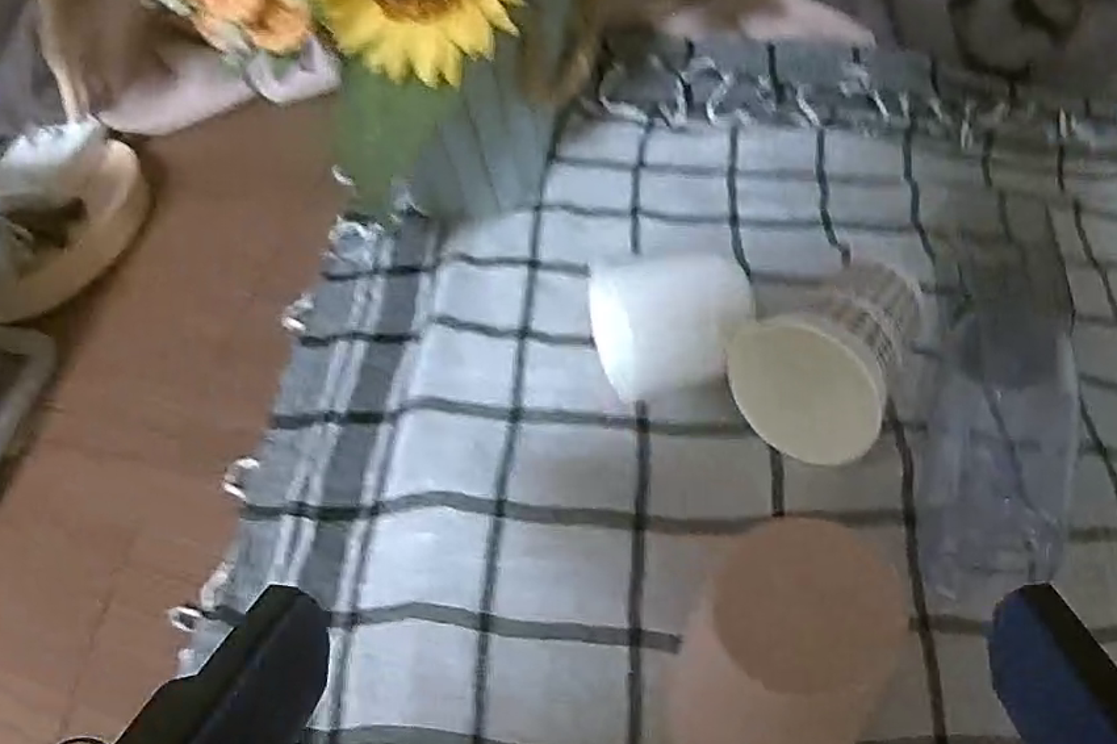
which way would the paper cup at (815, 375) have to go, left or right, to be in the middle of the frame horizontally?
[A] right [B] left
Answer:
B
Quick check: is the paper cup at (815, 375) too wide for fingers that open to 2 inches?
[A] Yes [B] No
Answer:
A
